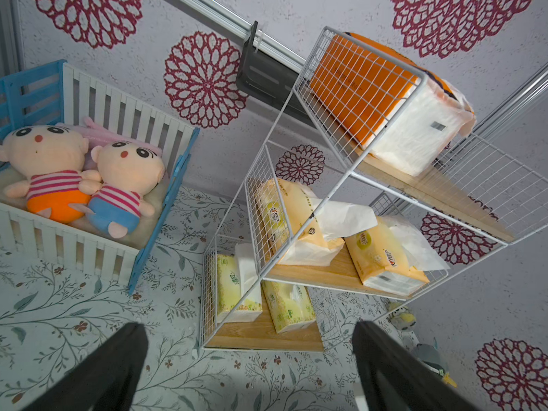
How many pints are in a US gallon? There are 8 US pints in a US gallon.
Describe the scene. A white wire rack with wood-look shelves holds several soft packs, mostly yellow and white, with a large orange and white one at the top. To the left, two plush dolls in striped tops sit in a white and blue slatted crate. The surface below has a leafy print, and the pale wall behind has dark red lacy patterns.
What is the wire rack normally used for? Storing and displaying items
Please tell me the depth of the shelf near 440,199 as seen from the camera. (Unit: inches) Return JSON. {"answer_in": 10}
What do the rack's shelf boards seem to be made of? They seem to be made of light-coloured wood or a wood-look board.
